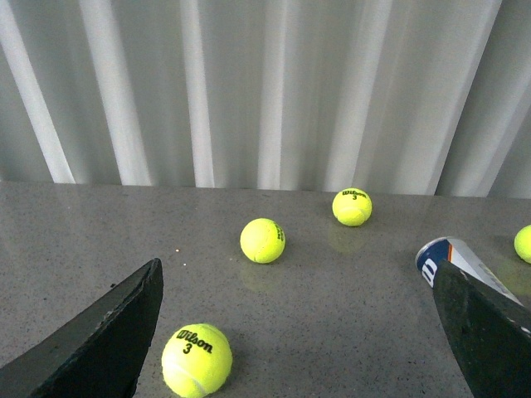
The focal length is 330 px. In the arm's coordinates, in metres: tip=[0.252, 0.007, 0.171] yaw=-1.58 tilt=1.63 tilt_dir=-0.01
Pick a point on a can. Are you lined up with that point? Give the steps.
Can: pixel (446, 248)
Where the gripper would land if lowered vertically: below the image
Offset right in the image ≈ 0.232 m
Offset up in the image ≈ 0.276 m
Image right, in the arm's axes = (cos(yaw), sin(yaw)) = (cos(-1.58), sin(-1.58)) = (-0.009, -1.000)
Image up, in the arm's axes = (-sin(yaw), cos(yaw)) = (1.000, -0.009)
Move = offset right × image right + offset up × image up = 0.232 × (-0.009, -1.000) + 0.276 × (1.000, -0.009) = (0.274, -0.234) m
Goal = tip + move = (0.252, 0.007) + (0.274, -0.234) = (0.526, -0.227) m
Distance to move = √(0.274² + (-0.234)²) = 0.360 m
Lined up (within 0.02 m)? 0.360 ≥ 0.02, so no
